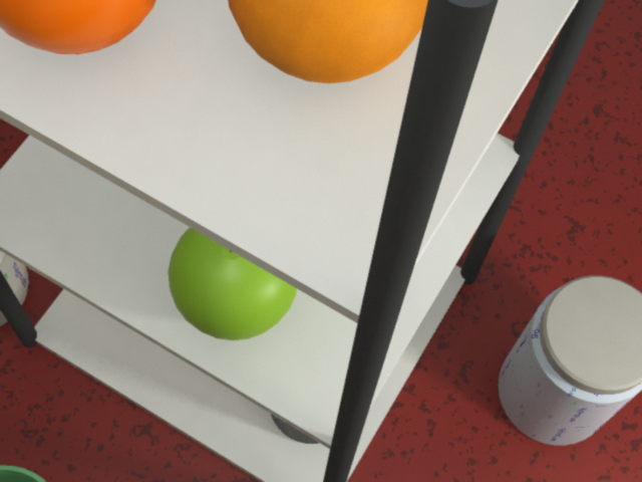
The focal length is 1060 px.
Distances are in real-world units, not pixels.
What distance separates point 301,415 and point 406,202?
329mm

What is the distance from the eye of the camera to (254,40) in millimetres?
416

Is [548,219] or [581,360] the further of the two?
[548,219]

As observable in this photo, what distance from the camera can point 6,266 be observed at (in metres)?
0.79

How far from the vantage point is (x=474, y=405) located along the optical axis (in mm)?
837

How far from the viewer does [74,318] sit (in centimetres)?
84.2

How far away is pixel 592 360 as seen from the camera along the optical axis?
70.4 cm

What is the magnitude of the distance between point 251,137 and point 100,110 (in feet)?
0.21

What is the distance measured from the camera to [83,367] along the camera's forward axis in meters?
0.83

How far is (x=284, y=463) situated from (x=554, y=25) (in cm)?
44.3

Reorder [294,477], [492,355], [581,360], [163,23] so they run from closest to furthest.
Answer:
1. [163,23]
2. [581,360]
3. [294,477]
4. [492,355]

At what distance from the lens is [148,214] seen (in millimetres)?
654

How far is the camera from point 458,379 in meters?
0.84

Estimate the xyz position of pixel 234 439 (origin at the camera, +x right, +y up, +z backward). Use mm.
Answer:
(-66, -151, -808)

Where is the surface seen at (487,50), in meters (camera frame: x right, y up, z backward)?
(0.073, 0.083, -0.464)

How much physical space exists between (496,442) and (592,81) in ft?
1.16

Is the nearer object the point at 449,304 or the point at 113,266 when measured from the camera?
the point at 113,266

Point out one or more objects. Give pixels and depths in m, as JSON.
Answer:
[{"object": "jar", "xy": [575, 360], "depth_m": 0.703}]
